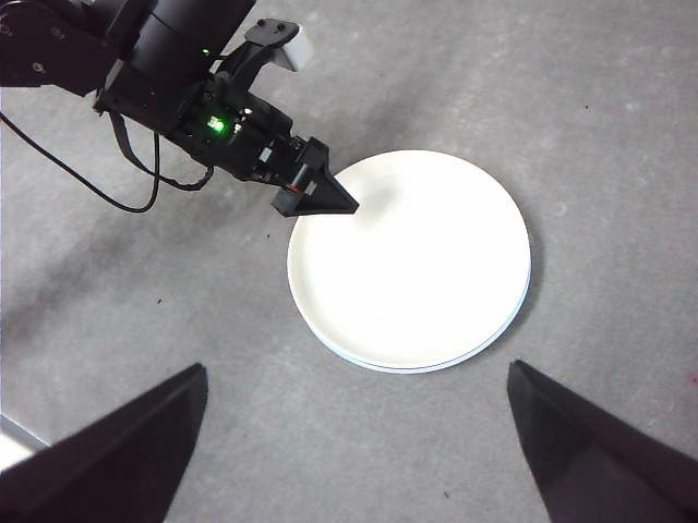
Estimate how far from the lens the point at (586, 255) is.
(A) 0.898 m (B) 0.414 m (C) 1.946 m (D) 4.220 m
(B)

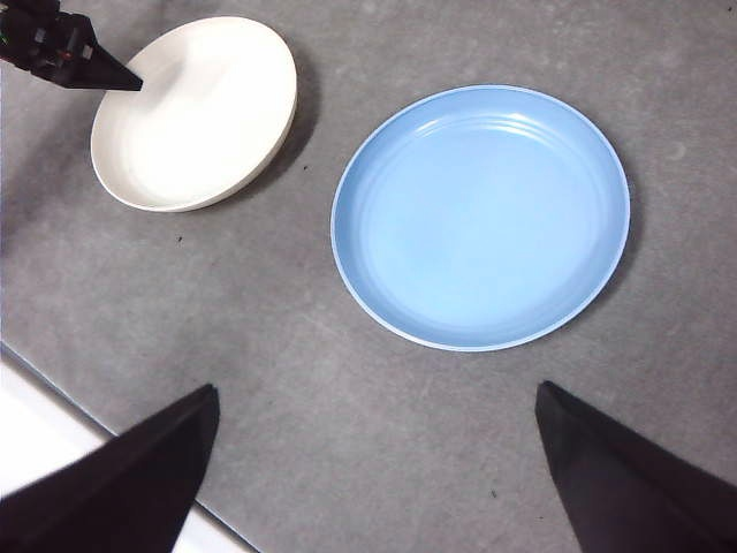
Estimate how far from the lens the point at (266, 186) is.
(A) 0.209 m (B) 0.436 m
(B)

